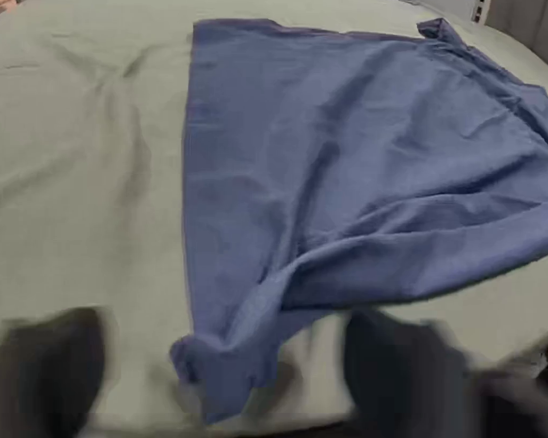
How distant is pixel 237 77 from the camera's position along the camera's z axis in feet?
0.95

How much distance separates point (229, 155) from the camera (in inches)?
8.69

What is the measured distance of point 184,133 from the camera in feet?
0.74

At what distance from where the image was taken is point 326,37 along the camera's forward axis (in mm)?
390

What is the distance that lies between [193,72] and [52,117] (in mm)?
154

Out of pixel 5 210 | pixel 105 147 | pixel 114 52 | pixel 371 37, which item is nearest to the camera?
pixel 5 210

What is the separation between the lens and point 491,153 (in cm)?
25.6

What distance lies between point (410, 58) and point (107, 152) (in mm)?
425

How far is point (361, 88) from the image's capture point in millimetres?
300

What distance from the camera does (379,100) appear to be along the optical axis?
293 millimetres

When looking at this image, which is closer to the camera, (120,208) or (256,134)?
(120,208)

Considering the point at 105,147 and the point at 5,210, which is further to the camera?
the point at 105,147

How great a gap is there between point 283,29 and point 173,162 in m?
0.31

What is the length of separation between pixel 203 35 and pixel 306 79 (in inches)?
6.77

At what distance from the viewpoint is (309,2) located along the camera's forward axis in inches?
22.51

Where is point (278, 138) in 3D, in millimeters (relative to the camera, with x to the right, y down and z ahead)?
(5, -64, 236)

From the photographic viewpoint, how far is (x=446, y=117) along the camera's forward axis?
0.966 feet

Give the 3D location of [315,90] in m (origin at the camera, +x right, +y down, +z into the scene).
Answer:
(0.044, -0.126, 0.282)

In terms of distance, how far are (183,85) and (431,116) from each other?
262mm

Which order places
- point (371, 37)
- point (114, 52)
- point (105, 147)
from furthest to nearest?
point (371, 37)
point (114, 52)
point (105, 147)

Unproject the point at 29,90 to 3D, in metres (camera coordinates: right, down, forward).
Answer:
(-0.276, -0.140, 0.245)

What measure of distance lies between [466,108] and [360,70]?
0.14 meters

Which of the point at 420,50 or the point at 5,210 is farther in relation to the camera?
the point at 420,50
